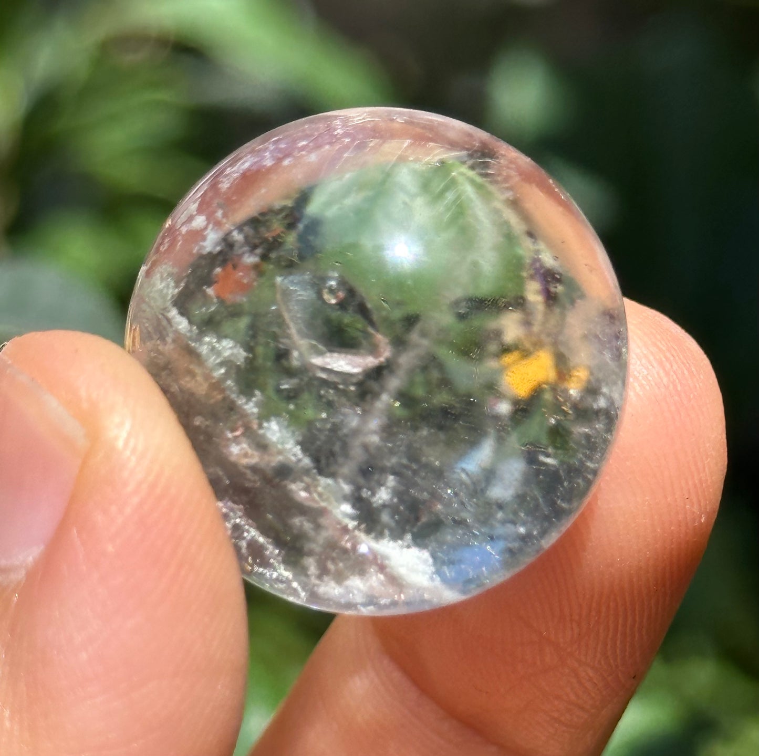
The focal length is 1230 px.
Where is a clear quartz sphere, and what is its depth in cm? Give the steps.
Position in the image: (385, 354)
Endpoints: (286, 126), (484, 585)
Span in pixels = √((484 − 286)² + (585 − 126)²) = 500 px
True span ≈ 2.6 cm
Depth = focal length × true span / span in pixels = 1230 × 2.6 / 500 = 6.4 cm
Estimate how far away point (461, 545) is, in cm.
6.4
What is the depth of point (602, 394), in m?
0.07
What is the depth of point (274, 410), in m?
0.06
